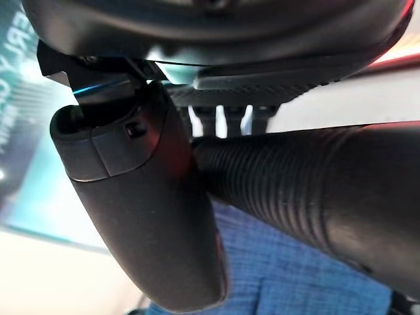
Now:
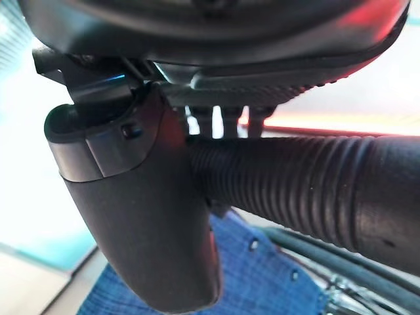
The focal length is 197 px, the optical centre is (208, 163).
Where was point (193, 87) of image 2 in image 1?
on the gripper
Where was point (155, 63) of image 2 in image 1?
on the gripper
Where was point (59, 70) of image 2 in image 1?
on the gripper
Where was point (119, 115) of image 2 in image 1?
on the gripper
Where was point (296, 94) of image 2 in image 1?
on the gripper
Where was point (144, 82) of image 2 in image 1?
on the gripper
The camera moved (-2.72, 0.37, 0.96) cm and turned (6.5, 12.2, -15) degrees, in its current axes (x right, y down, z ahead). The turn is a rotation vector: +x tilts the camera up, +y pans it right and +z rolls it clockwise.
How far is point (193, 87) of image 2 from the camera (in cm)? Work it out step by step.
Same point in image 1: it moves with the camera, so can't triangulate
Depth by eye ≈ 6.2 cm
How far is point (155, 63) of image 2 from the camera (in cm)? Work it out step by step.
Same point in image 1: it moves with the camera, so can't triangulate
Depth by eye ≈ 5.3 cm
